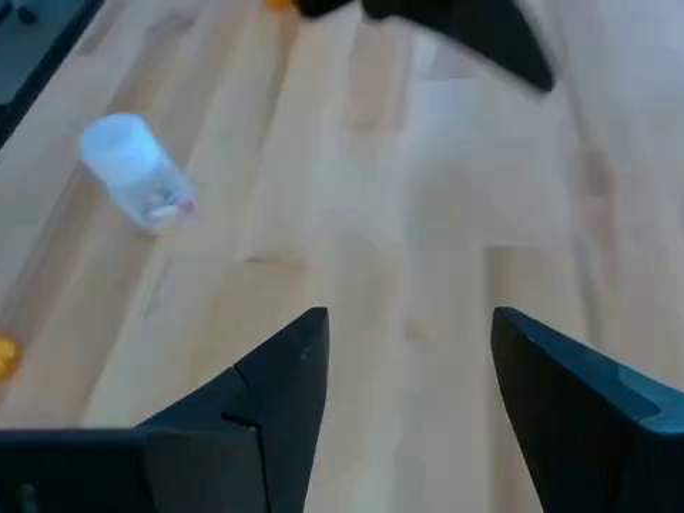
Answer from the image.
1. Let's figure out how wide the white bottle seen at [126, 157] is. Use m. Round it.
Around 0.03 m.
2. If you measured the white bottle seen at [126, 157] with a tape, what would you get along its longest side? Use m. Round it.
Around 0.06 m.
